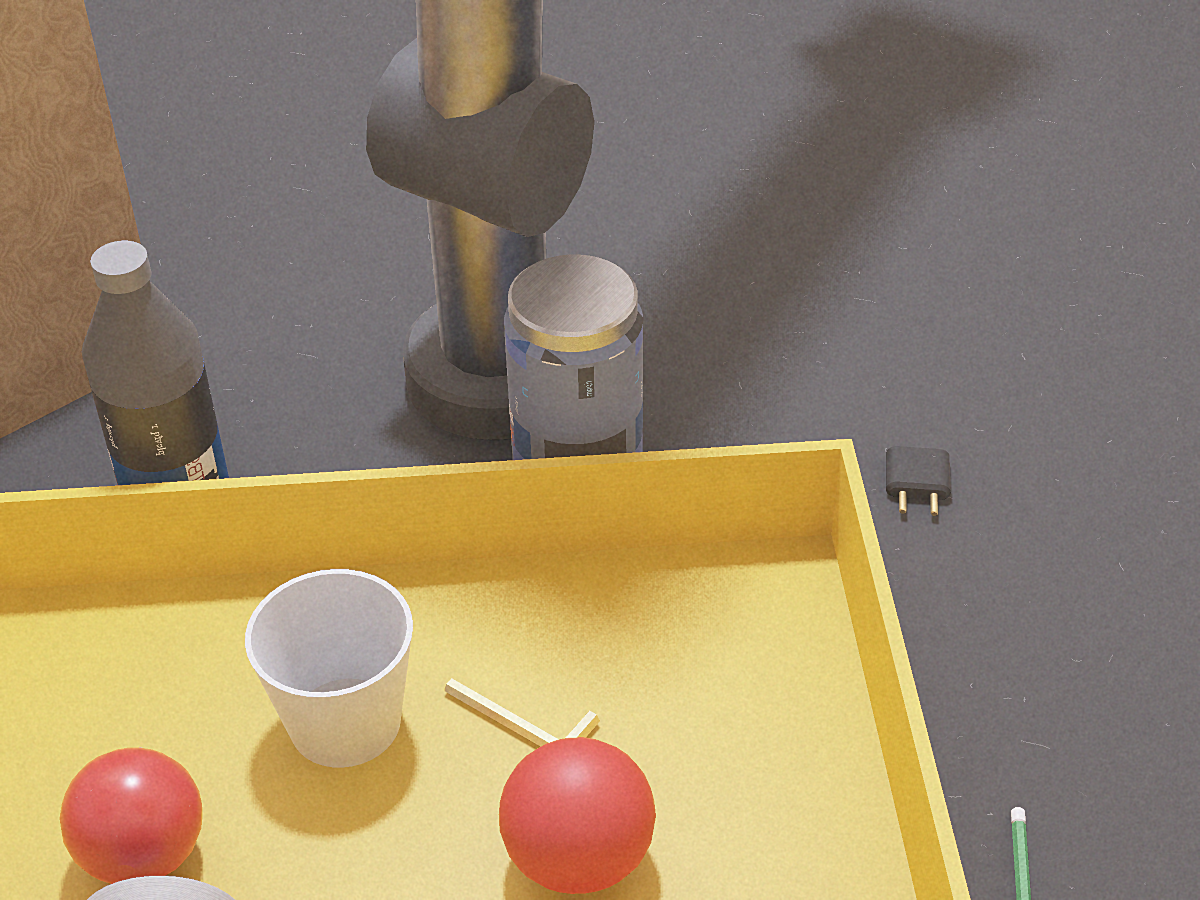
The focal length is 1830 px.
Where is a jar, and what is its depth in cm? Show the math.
Pixel: (574, 359)
Edges: (569, 255), (581, 455)
Size in the image = √((581 - 569)² + (455 - 255)²) = 200 px
Physical size ≈ 11.7 cm
Depth = focal length × physical size / size in the image = 1830 × 11.7 / 200 = 107.1 cm
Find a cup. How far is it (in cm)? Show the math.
Pixel: (330, 654)
Edges: (300, 576), (386, 748)
Size in the image = √((386 - 300)² + (748 - 576)²) = 192 px
Physical size ≈ 10.3 cm
Depth = focal length × physical size / size in the image = 1830 × 10.3 / 192 = 98.2 cm
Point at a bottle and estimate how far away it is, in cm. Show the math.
Pixel: (148, 377)
Edges: (88, 378), (201, 353)
Size in the image = √((201 - 88)² + (378 - 353)²) = 116 px
Physical size ≈ 6.3 cm
Depth = focal length × physical size / size in the image = 1830 × 6.3 / 116 = 99.4 cm
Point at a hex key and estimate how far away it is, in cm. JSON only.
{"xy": [514, 719], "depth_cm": 99.4}
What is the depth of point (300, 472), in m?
1.15
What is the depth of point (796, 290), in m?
1.27
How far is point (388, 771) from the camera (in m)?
0.98
